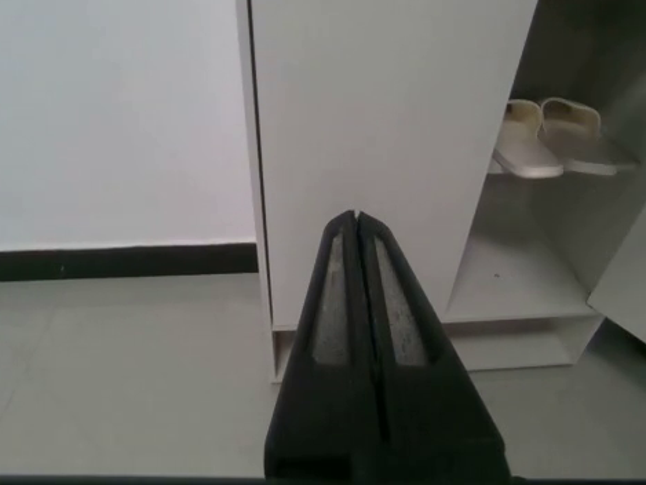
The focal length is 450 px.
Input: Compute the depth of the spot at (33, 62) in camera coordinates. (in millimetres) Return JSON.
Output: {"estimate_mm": 659}
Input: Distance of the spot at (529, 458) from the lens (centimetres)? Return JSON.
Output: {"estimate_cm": 68.1}
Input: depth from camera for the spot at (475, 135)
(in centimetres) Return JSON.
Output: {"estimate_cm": 48.0}
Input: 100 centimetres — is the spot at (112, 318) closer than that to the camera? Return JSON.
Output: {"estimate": true}
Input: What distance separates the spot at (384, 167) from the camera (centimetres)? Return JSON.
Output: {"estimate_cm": 49.0}
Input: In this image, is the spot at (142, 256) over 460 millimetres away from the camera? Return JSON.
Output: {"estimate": true}
